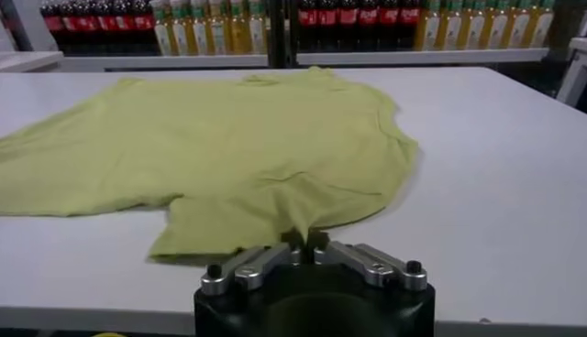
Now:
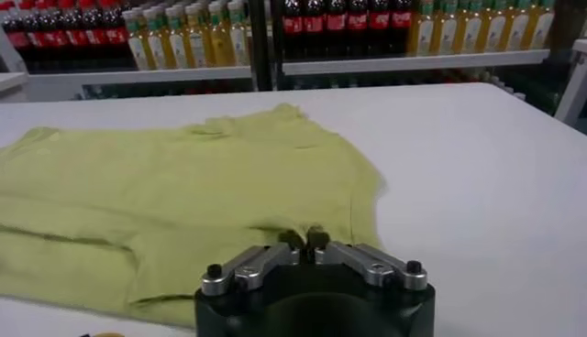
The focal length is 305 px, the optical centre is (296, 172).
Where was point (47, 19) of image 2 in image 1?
[81, 5]
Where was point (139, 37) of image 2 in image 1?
[165, 24]
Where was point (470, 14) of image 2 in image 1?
[474, 12]
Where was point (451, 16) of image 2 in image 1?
[457, 13]
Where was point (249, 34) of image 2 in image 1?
[266, 25]
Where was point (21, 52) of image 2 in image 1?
[55, 36]
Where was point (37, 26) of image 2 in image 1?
[71, 11]
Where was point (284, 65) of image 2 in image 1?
[298, 55]
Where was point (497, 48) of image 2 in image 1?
[499, 46]
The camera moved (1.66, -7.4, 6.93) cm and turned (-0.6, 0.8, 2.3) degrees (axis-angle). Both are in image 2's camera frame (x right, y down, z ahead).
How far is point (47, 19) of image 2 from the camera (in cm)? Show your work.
In image 1: (81, 5)
Lens distortion: small
Without the rotation = (81, 5) rotated by (0.6, -0.8, -2.3) degrees = (67, 8)
Shift in x = 67 - 47 = 20 px
Pixels from centre = 67 - 296 = -229 px
Depth = (focal length × move right - pixels from centre × move ahead) / shift = (305 × 1.66 - (-229) × 6.93) / 20 = (506.3 - (-1586.97)) / 20 = 2093.27 / 20 = 104.7 cm
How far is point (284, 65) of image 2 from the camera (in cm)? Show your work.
In image 1: (298, 55)
Lens distortion: small
Without the rotation = (298, 55) rotated by (0.6, -0.8, -2.3) degrees = (289, 51)
Shift in y = 51 - 65 = -14 px
Pixels from centre = 51 - 172 = -121 px
Depth = (focal length × move down - pixels from centre × move ahead) / shift = (305 × (-7.4) - (-121) × 6.93) / (-14) = (-2257 - (-838.53)) / (-14) = -1418.47 / (-14) = 101.3 cm
